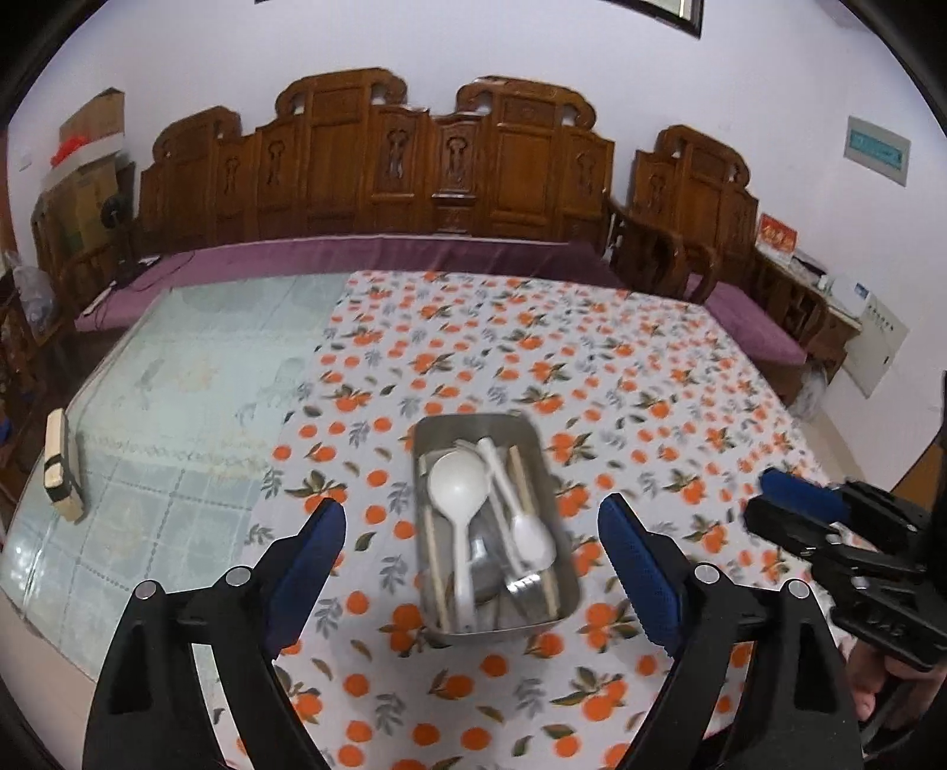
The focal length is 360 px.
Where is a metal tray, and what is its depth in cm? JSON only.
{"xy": [503, 632], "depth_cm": 22.2}
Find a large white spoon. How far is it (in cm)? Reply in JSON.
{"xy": [453, 486], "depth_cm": 33.1}
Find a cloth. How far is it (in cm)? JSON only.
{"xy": [592, 368], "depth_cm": 53.0}
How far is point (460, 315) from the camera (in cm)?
60.0
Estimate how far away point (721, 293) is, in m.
1.162
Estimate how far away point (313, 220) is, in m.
1.166
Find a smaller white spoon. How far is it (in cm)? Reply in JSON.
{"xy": [533, 538], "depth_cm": 30.9}
